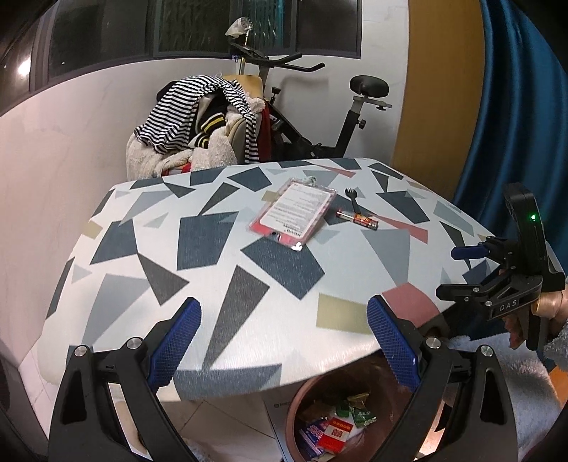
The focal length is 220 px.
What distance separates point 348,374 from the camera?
0.39 meters

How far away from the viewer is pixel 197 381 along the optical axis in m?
0.18

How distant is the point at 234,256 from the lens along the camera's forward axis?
1.068 ft

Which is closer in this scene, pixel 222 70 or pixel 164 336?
pixel 164 336

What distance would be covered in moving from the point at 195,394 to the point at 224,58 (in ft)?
5.81

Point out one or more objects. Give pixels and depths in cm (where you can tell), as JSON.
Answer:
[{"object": "white label", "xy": [293, 213], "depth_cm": 39.0}, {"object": "exercise bike", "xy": [347, 134], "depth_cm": 102.9}, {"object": "blue curtain", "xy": [514, 107]}, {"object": "black plastic fork", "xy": [352, 199], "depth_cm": 47.1}, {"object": "patterned table", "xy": [220, 256], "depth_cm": 32.3}, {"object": "brown trash bin", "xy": [294, 419]}]

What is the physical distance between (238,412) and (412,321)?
57.4cm

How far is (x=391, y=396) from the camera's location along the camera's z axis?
0.34 metres

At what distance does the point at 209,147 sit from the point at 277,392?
0.84 m

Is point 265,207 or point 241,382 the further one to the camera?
point 265,207

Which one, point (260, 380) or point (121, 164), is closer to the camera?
point (260, 380)

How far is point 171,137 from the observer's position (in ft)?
2.53

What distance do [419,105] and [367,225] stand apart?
0.57m

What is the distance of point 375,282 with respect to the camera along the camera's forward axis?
0.29 meters

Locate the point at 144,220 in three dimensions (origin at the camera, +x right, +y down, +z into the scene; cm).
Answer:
(-28.9, -3.2, 39.4)

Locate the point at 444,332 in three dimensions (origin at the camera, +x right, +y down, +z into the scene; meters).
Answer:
(0.602, 0.357, 0.588)

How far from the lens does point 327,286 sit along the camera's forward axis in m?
0.28

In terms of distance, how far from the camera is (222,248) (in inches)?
13.30
